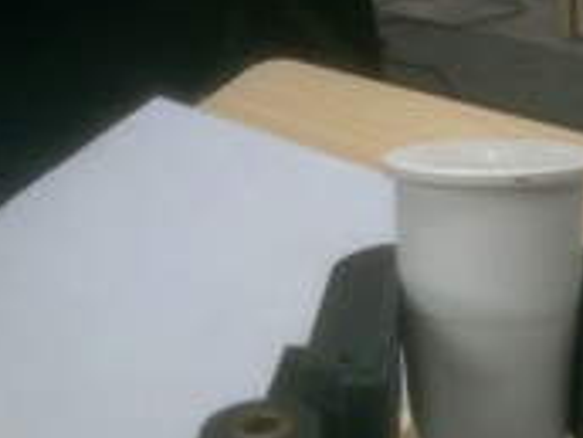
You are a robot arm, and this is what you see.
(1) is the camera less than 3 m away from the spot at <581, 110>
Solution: yes
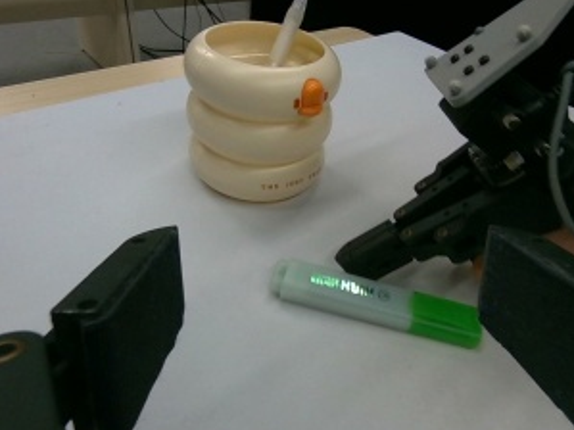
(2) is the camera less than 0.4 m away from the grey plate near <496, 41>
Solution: yes
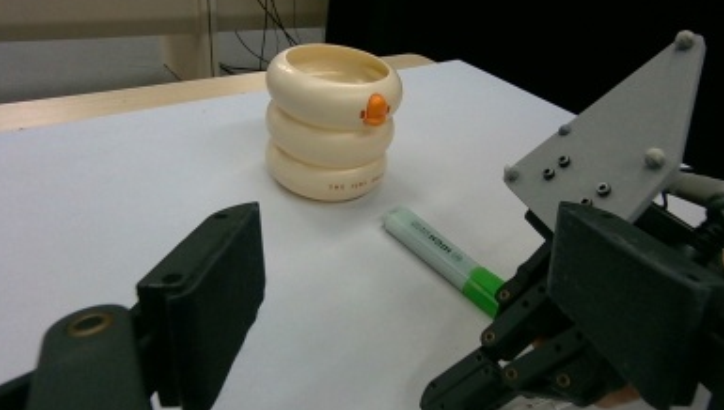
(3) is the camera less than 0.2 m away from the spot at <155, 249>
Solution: no
